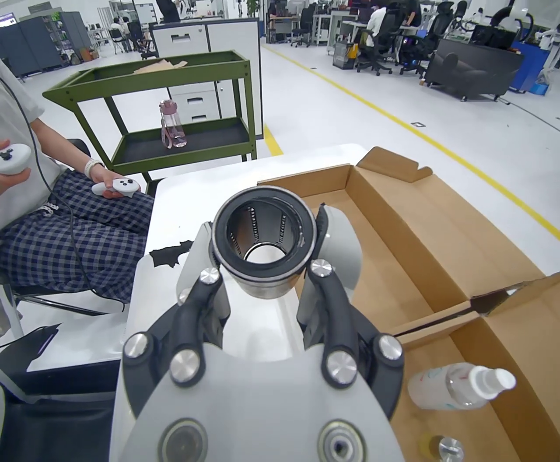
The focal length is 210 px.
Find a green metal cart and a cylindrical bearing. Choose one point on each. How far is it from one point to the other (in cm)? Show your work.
Green metal cart: pixel (142, 153), depth ≈ 100.9 cm
Cylindrical bearing: pixel (261, 215), depth ≈ 12.6 cm
Difference in the image plane ≈ 70.7 cm
Depth difference = 100.9 − 12.6 = 88.3 cm
Straight-line distance = √(difference in the image plane² + depth difference²) = √(70.7² + 88.3²) = 113.1 cm
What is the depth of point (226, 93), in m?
1.74
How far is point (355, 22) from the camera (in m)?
3.64
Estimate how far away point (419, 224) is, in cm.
34.4
